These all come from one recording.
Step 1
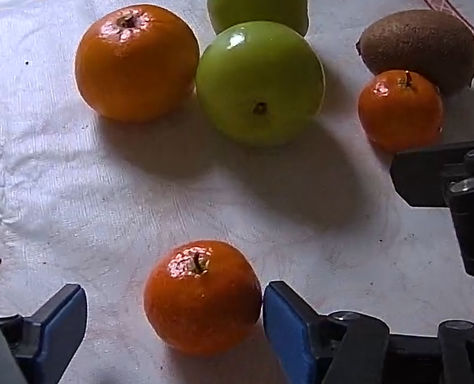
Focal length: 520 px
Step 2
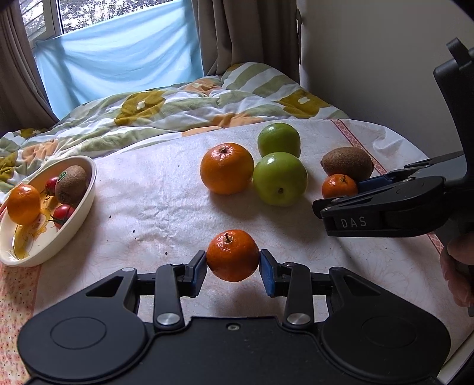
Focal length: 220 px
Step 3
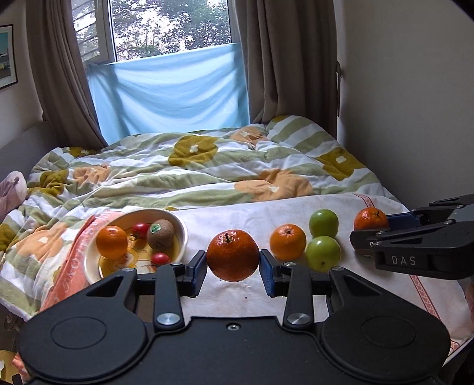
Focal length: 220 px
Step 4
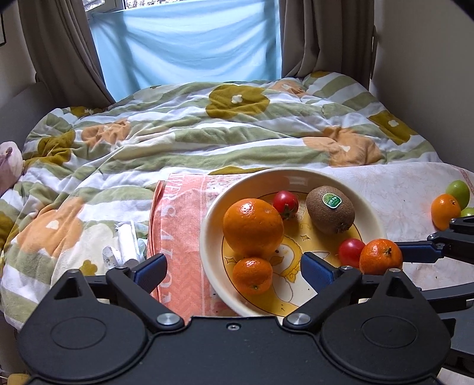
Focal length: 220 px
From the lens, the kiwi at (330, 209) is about 8.6 inches away.
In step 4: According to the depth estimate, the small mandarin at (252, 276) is 7.2 inches from the camera.
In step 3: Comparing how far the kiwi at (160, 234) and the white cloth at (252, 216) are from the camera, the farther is the white cloth.
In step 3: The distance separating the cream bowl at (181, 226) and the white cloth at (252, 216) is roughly 5.5 inches.
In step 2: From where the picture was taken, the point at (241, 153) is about 8.9 inches away.
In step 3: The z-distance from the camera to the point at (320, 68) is 45.7 inches.
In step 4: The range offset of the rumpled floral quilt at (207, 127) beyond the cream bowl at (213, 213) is 19.4 inches.
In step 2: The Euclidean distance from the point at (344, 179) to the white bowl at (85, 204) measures 11.1 inches.
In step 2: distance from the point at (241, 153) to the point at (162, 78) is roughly 55.0 inches
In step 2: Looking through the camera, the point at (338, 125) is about 12.9 inches away.
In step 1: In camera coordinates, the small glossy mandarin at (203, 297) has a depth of 5.6 inches.
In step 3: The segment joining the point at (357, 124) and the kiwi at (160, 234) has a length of 51.0 inches.
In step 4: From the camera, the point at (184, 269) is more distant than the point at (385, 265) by 3.9 inches.
